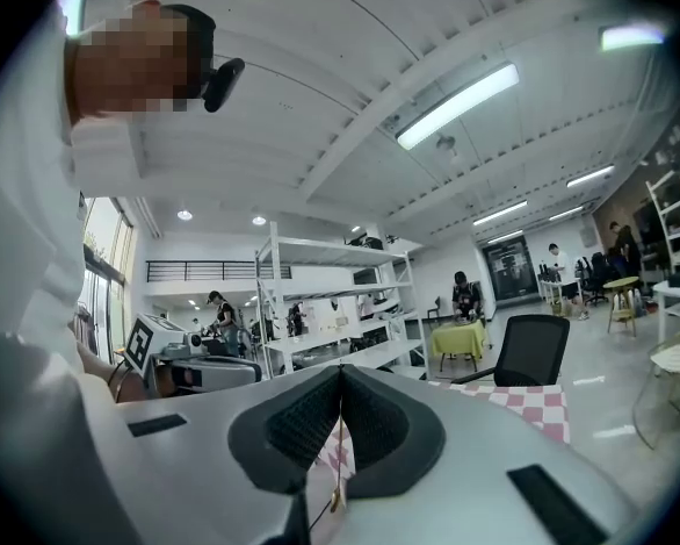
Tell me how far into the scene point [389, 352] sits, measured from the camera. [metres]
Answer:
1.989 m
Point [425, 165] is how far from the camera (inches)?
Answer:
82.7 in
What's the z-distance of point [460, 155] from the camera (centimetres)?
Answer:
154.7 cm
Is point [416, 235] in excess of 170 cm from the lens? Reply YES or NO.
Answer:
YES
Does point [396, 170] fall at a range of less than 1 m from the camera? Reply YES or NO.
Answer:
NO
